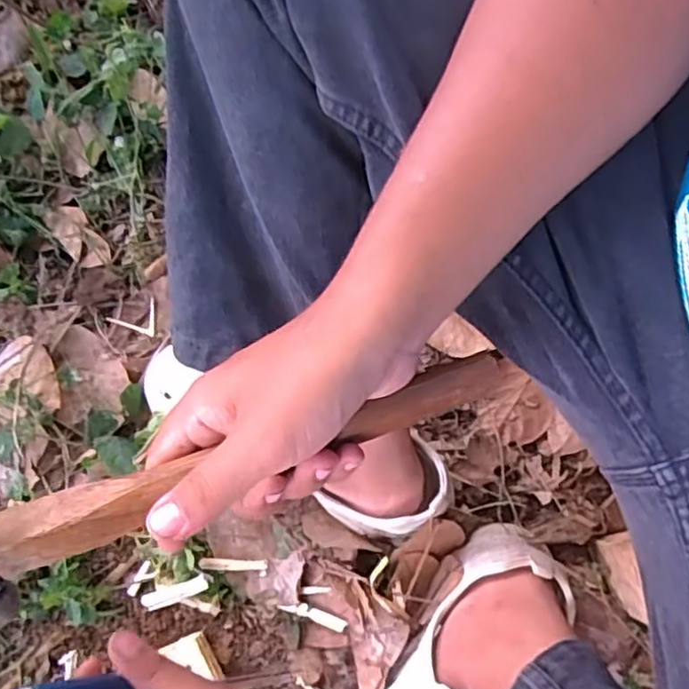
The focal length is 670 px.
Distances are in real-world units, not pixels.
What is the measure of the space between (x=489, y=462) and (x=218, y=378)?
14.48 inches

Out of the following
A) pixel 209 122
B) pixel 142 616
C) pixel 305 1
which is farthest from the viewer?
pixel 142 616

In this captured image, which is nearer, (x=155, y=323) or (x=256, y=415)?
(x=256, y=415)

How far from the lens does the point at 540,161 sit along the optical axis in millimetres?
296

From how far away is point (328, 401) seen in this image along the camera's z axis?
0.275 metres

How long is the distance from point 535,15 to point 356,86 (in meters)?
0.083

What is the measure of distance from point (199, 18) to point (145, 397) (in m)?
0.341

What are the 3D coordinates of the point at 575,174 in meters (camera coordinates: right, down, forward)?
(0.102, -0.075, 0.312)

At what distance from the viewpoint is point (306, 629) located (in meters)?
0.566

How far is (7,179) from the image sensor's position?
62.5 centimetres

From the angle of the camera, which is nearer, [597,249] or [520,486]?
[597,249]

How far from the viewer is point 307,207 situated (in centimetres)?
38.5

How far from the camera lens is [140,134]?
638 mm

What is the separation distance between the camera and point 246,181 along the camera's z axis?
401mm

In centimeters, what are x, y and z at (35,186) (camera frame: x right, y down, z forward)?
(-30.3, -15.5, 63.8)

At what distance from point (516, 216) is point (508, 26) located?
80mm

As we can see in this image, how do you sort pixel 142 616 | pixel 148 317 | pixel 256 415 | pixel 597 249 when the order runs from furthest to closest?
pixel 148 317 → pixel 142 616 → pixel 597 249 → pixel 256 415

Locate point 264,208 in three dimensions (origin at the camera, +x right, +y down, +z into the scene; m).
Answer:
(-0.049, -0.081, 0.401)

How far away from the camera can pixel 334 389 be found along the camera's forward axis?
277 mm

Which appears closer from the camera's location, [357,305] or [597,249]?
[357,305]

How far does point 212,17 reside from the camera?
347 millimetres

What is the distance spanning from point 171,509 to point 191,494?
0.011 meters

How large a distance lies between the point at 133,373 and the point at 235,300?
0.691ft
